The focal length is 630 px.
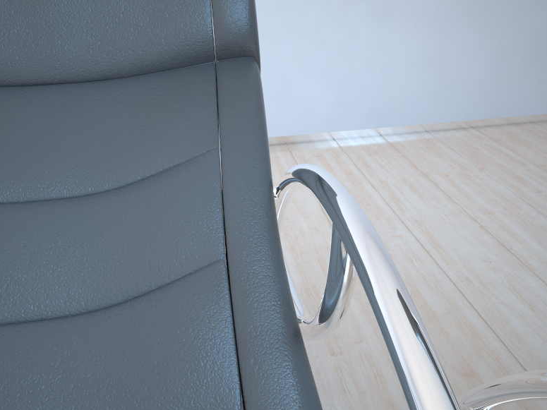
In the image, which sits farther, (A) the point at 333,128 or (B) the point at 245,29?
(A) the point at 333,128

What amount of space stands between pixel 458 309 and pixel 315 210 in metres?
0.80

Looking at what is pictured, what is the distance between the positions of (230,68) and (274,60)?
6.37 ft

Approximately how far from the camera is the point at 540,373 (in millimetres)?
677

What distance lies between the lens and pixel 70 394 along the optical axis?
780 mm

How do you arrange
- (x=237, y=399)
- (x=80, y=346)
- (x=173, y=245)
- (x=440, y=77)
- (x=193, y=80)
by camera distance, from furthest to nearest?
(x=440, y=77), (x=193, y=80), (x=173, y=245), (x=80, y=346), (x=237, y=399)

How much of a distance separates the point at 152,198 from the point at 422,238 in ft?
4.33

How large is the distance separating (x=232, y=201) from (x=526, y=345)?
0.95 m

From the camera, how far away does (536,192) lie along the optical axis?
7.82ft

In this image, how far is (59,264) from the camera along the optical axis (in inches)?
34.8

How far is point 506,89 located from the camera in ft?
10.5

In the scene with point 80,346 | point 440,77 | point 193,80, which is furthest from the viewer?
point 440,77

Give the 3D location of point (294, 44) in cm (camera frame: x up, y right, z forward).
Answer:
(77, 10, 298)

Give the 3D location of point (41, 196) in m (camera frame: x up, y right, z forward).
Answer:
(0.01, -0.35, 0.97)

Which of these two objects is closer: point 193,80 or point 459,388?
point 193,80

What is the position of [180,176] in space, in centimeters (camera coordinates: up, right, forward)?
(4, -14, 94)

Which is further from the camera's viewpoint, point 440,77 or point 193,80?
point 440,77

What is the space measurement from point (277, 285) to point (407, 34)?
2.49 meters

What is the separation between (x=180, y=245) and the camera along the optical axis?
2.87 feet

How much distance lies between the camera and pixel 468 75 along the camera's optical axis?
3.16 m

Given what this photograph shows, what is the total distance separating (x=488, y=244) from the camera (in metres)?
1.99

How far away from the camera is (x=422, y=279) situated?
5.96 ft

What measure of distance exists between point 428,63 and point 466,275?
62.9 inches
